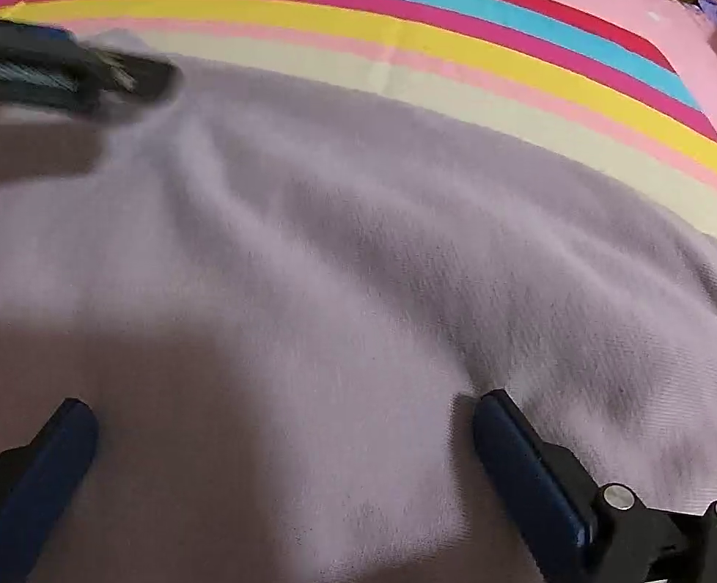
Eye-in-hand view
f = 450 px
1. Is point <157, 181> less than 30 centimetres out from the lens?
yes
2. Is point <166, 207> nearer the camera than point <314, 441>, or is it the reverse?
point <314, 441>
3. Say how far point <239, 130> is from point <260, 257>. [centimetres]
approximately 6.3 centimetres
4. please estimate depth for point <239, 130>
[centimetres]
approximately 16.8 centimetres
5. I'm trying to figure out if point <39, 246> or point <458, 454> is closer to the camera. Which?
point <458, 454>
